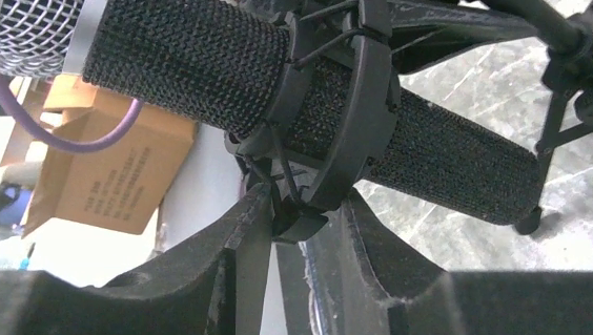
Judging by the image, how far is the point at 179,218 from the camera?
94.2 centimetres

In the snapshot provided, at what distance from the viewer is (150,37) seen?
0.138 m

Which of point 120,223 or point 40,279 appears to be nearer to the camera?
point 40,279

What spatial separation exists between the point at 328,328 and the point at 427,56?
293 mm

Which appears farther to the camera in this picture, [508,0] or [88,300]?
[508,0]

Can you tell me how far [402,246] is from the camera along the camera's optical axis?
91 millimetres

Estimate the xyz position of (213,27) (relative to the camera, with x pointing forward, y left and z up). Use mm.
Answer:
(141, 26, 44)

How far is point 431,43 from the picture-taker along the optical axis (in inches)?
8.55

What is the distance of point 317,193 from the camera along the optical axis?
0.143 m

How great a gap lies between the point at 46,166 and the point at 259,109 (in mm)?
967

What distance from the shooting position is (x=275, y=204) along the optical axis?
14.8 cm

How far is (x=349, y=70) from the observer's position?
5.85 inches

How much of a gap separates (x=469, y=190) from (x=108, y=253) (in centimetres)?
143.0

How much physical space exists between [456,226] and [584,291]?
1.081ft

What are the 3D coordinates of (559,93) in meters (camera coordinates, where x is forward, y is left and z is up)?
(0.223, -0.135, 0.038)

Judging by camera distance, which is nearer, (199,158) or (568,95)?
(568,95)

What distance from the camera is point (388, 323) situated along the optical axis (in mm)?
46

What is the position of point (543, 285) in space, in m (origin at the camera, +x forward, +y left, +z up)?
(0.032, -0.018, -0.008)

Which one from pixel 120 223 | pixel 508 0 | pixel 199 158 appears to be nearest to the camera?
pixel 508 0

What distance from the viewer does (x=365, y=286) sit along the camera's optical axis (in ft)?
0.227

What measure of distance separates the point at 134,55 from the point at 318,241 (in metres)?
0.378

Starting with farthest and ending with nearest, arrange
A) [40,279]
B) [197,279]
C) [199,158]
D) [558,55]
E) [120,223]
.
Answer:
[120,223] > [199,158] > [558,55] > [197,279] > [40,279]

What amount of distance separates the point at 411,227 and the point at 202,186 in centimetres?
57.1
